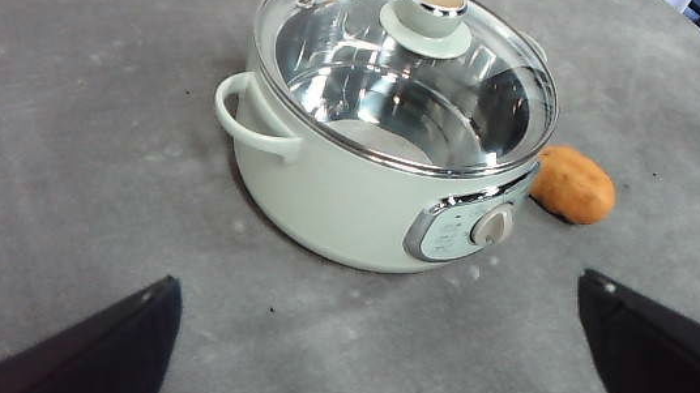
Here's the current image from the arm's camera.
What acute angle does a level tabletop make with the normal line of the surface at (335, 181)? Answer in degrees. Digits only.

3

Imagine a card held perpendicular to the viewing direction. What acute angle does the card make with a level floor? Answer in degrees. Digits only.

41

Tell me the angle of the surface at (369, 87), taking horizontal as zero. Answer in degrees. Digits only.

90

